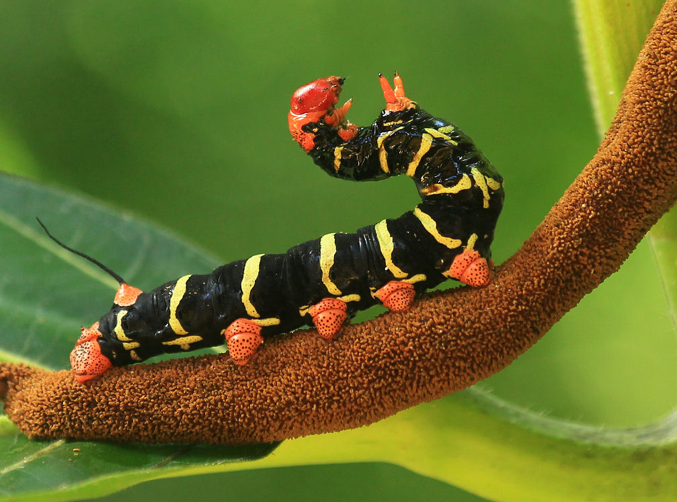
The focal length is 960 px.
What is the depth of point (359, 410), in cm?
14.4
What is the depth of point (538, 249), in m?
0.143
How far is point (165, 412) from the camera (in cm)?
15.1
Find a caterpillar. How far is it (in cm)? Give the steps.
Pixel: (333, 256)
Opposite edges: (76, 378), (485, 158)
Size in the image = √((485 − 76)² + (378 − 158)²) = 464 px
Actual size ≈ 7.7 cm
Distance from the camera = focal length × actual size ÷ size in the image = 960 × 7.7 ÷ 464 = 15.9 cm
